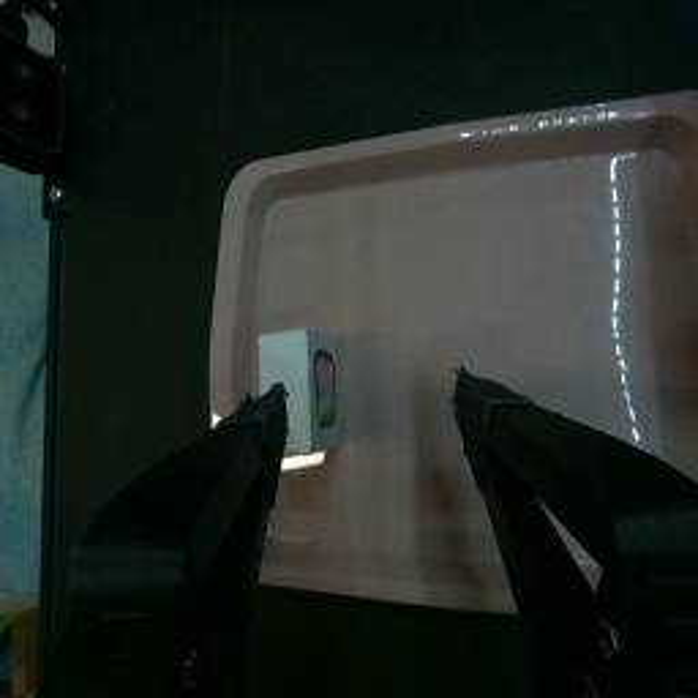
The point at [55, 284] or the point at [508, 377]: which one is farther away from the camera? The point at [55, 284].
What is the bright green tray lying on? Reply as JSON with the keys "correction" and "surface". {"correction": "the tray is pinkish, not bright green", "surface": "a dark surface"}
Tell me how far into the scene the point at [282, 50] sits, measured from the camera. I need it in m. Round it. 0.23 meters.
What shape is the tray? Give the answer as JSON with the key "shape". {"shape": "rectangle with rounded corners"}
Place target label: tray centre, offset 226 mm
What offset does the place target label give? 226 mm
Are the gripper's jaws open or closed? Open
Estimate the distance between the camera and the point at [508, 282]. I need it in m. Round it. 0.18 meters.
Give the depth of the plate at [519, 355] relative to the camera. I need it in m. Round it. 0.18 meters.
